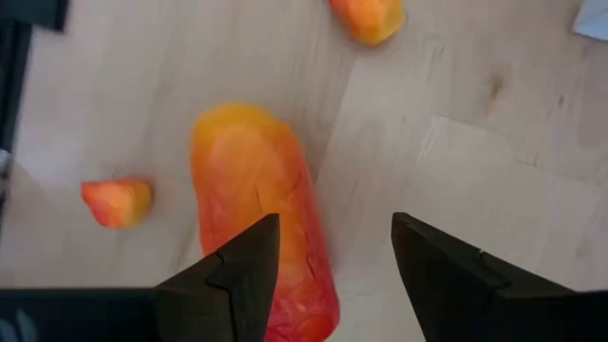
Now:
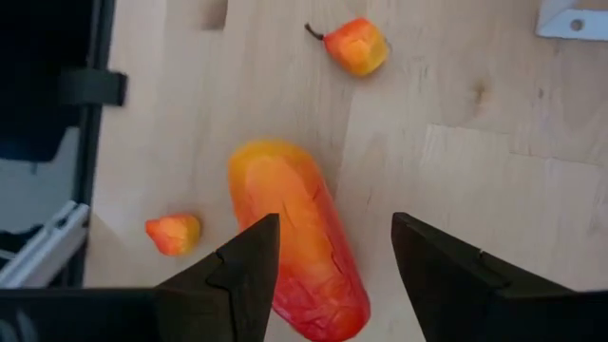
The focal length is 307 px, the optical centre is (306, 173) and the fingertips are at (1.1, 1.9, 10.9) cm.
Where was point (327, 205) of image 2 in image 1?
[307, 196]
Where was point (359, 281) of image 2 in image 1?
[332, 286]
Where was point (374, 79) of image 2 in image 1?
[381, 50]
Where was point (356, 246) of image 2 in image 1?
[332, 245]
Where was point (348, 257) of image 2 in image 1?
[323, 259]
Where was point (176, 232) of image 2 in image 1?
[120, 201]
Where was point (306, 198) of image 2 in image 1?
[284, 184]
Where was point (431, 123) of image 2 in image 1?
[437, 115]
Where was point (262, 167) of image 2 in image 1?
[234, 140]
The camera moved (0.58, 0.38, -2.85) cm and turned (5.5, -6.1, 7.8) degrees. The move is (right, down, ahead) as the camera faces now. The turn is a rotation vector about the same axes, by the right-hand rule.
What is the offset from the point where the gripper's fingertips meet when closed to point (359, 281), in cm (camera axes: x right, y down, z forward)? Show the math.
Same point in image 1: (332, 286)
Lens distortion: small
Without the rotation = (332, 286) rotated by (-5.5, 6.1, -7.8) degrees = (385, 316)
Parallax in y = 316 - 281 = 35 px
Pixels from centre = 316 - 173 = 143 px
Depth = (focal length * move down - pixels from centre * move ahead) / parallax = (307 * 0.38 - 143 * (-2.85)) / 35 = (116.66 - (-407.55)) / 35 = 524.21 / 35 = 15.0 cm
Right of the camera = (x - centre x) * depth / focal length = (359 - 306) * 15.0 / 307 = 2.6 cm
Down from the camera = (y - centre y) * depth / focal length = (281 - 173) * 15.0 / 307 = 5.3 cm
Offset = (right, down, depth) - fingertips = (2.6, 5.3, 15.0) - (1.1, 1.9, 10.9) = (1.5, 3.4, 4.1) cm
Between the fingers? no
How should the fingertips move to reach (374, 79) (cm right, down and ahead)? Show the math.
Same point in image 1: (381, 50)
Lens distortion: small
Without the rotation = (381, 50) rotated by (-5.5, 6.1, -7.8) degrees = (398, 69)
Parallax in x = 398 - 374 = 24 px
Pixels from centre = 398 - 306 = 92 px
Depth = (focal length * move right - pixels from centre * move ahead) / parallax = (307 * 0.58 - 92 * (-2.85)) / 24 = (178.06 - (-262.2)) / 24 = 440.26 / 24 = 18.3 cm
Right of the camera = (x - centre x) * depth / focal length = (374 - 306) * 18.3 / 307 = 4.1 cm
Down from the camera = (y - centre y) * depth / focal length = (79 - 173) * 18.3 / 307 = -5.6 cm
Offset = (right, down, depth) - fingertips = (4.1, -5.6, 18.3) - (1.1, 1.9, 10.9) = (3.0, -7.5, 7.4) cm
Between the fingers? no
